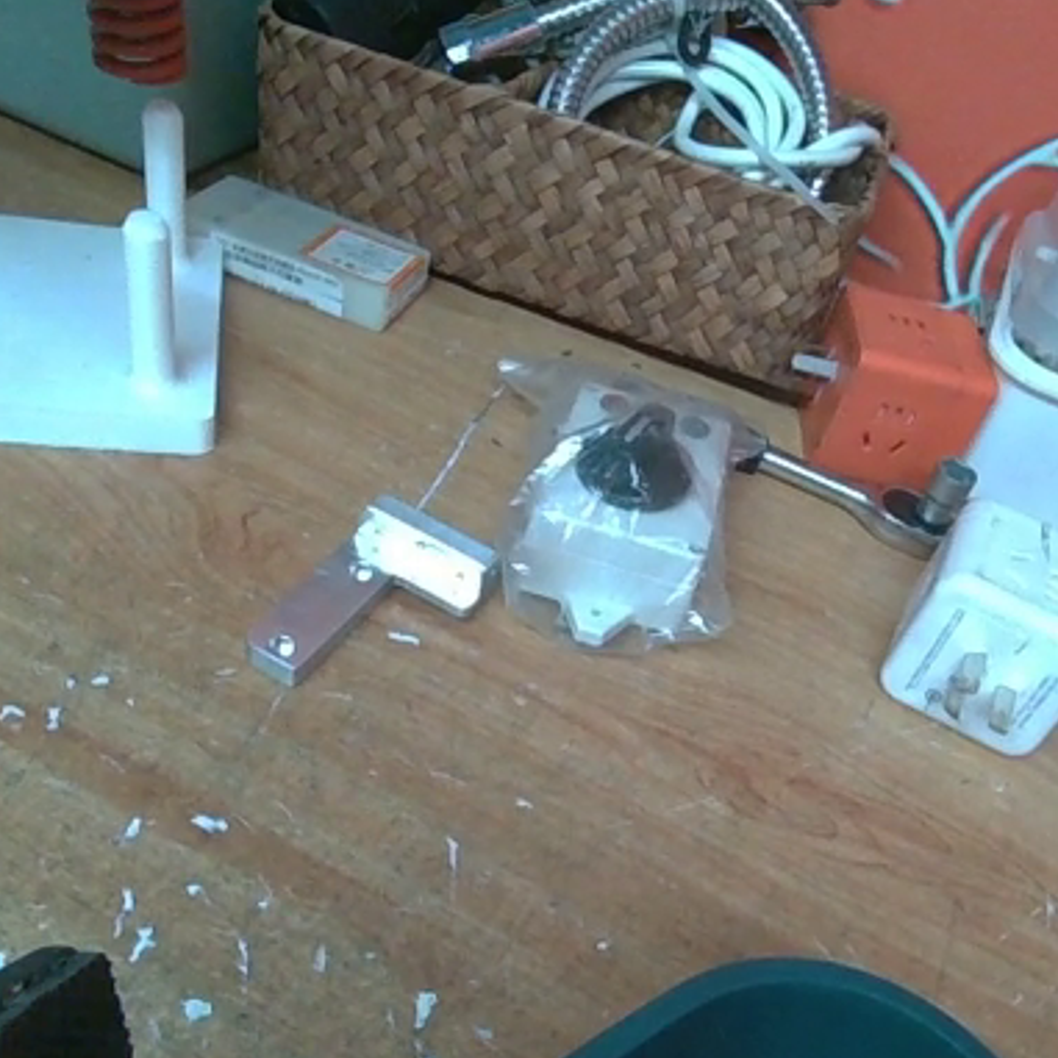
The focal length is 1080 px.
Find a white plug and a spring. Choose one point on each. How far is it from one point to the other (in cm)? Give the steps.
White plug: pixel (1003, 634), depth: about 33.5 cm
Spring: pixel (159, 43), depth: about 33.9 cm
Difference in the image plane: about 32.5 cm
Depth difference = 33.9 - 33.5 = 0.4 cm
Distance = sqrt(difference in the image plane^2 + depth difference^2) = sqrt(32.5^2 + 0.4^2) = 32.5 cm
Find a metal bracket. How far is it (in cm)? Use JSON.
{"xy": [398, 545], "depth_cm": 34.2}
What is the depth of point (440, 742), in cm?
31.2
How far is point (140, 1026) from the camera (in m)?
0.24
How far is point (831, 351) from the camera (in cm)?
44.7
